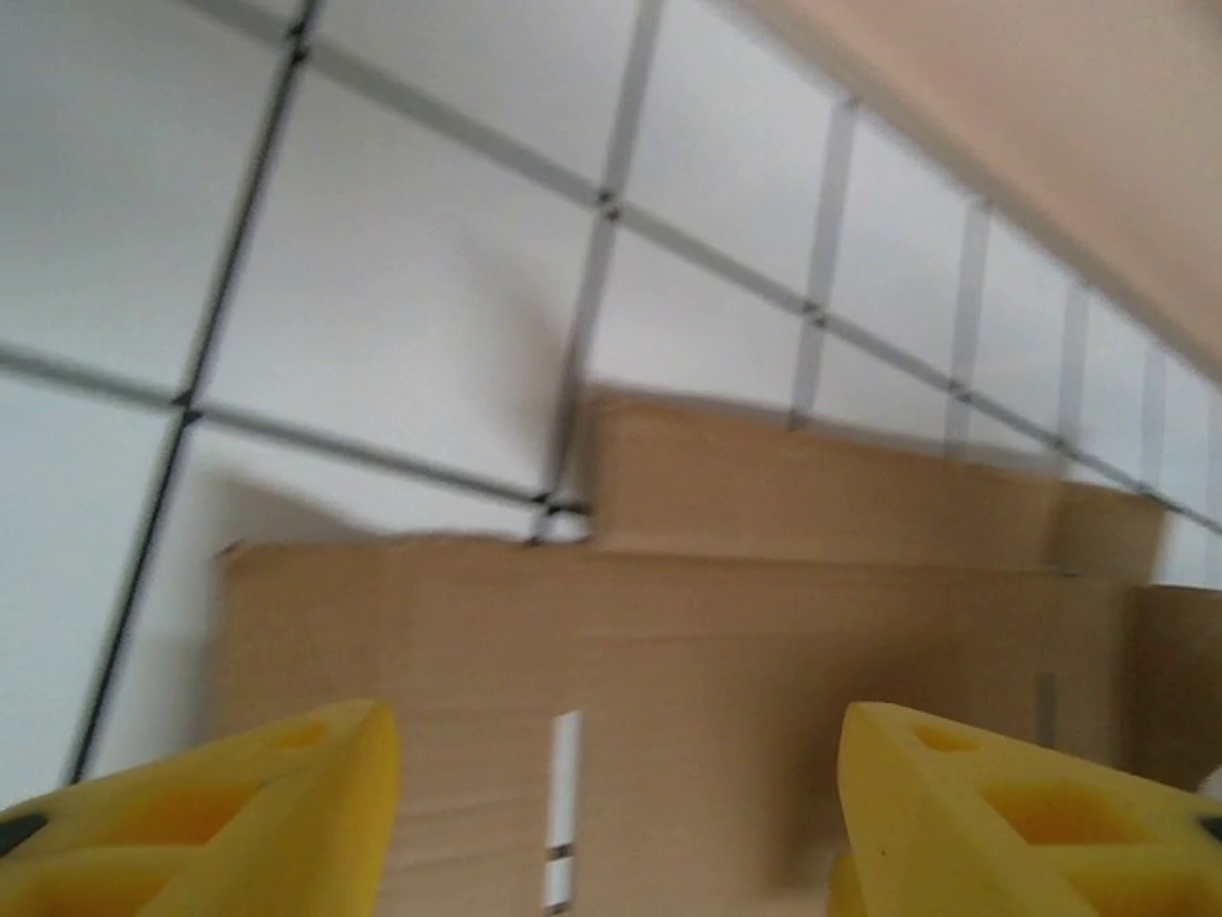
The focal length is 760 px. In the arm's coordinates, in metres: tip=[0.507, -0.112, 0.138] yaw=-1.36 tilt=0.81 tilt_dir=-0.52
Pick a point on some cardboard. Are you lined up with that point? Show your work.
Cardboard: at (764, 650)
Spot straight below the gripper: (341, 640)
Gap right in the picture ≈ 0.150 m
Gap up in the picture ≈ -0.014 m
Picture right, in the arm's axes = (cos(yaw), sin(yaw)) = (cos(-1.36), sin(-1.36)) = (0.209, -0.978)
Picture up, in the arm's axes = (-sin(yaw), cos(yaw)) = (0.978, 0.209)
Move = gap right × picture right + gap up × picture up = 0.150 × (0.209, -0.978) + (-0.014) × (0.978, 0.209) = (0.018, -0.150) m
Target = tip + move = (0.507, -0.112) + (0.018, -0.150) = (0.525, -0.262) m
Length of the move = √(0.018² + (-0.150)²) = 0.151 m
Lined up (within 0.02 m)? 0.151 ≥ 0.02, so no
